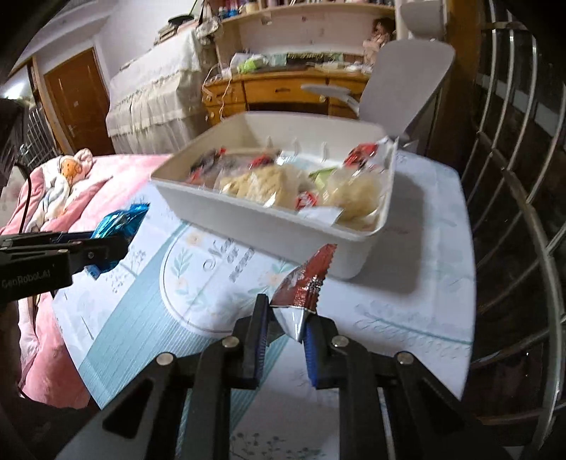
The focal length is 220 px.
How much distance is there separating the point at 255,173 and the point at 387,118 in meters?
0.63

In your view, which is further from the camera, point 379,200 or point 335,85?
point 335,85

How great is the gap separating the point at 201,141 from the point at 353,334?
0.38 metres

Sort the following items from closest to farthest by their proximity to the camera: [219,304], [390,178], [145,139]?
[390,178]
[219,304]
[145,139]

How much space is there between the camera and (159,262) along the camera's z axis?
10.98 inches

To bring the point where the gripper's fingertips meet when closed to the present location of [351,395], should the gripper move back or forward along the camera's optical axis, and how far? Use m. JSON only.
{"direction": "back", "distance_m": 0.082}

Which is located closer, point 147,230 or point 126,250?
point 126,250

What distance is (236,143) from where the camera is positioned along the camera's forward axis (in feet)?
1.35

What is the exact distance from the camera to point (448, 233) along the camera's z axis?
254 millimetres

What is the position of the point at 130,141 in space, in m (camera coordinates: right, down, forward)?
(-1.514, -1.010, 1.562)

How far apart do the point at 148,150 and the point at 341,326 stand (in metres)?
2.09

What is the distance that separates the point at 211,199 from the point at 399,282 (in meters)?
0.23

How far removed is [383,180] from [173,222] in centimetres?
31.7

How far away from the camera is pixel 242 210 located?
208mm

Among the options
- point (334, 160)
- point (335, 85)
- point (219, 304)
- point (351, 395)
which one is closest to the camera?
point (351, 395)

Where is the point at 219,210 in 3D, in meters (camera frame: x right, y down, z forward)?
(-0.071, -0.037, 0.231)

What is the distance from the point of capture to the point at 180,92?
1.08 m

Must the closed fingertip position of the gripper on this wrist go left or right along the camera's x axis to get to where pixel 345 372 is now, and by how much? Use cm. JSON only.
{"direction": "right", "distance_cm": 1.9}

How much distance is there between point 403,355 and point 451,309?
8.02 inches

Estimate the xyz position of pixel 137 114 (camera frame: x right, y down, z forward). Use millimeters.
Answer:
(-1263, -1115, 1306)

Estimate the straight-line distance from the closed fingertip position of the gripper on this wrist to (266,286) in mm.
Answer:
114

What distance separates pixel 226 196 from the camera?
0.21 metres

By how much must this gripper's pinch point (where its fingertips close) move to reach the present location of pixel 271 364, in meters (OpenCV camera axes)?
(-0.013, 0.080, 0.057)

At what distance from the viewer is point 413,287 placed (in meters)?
0.22

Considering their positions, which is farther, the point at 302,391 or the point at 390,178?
the point at 390,178

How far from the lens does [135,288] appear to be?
254 mm

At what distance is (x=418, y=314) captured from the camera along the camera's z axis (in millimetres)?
196
